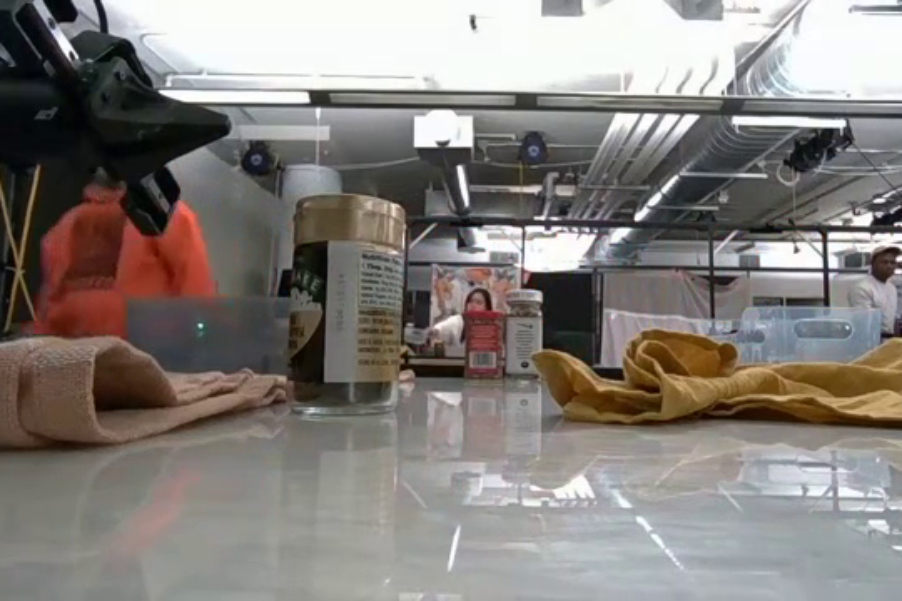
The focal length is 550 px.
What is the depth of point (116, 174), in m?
0.39
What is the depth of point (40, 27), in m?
0.32
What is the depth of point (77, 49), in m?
0.39
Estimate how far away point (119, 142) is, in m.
0.39
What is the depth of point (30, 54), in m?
0.31
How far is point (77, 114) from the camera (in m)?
0.36
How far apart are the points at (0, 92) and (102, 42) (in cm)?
7.7
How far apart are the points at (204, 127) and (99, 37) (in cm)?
11.8
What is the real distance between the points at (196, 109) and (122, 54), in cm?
9.2
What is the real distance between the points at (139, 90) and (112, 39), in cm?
6.7
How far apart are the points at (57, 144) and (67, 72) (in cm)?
4.7
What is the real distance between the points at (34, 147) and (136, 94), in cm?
7.3
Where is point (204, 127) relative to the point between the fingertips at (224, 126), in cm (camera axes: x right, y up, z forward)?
-0.9, -0.4, -1.0
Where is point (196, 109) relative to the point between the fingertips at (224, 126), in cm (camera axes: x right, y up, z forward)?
-1.7, 1.0, -0.6
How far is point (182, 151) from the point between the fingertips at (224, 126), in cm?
3.4
